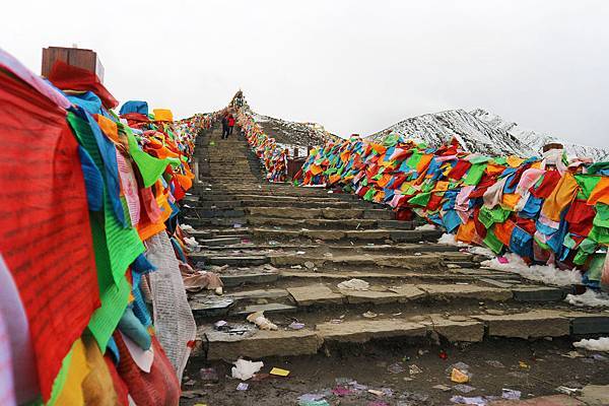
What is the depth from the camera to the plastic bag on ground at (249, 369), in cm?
285.7
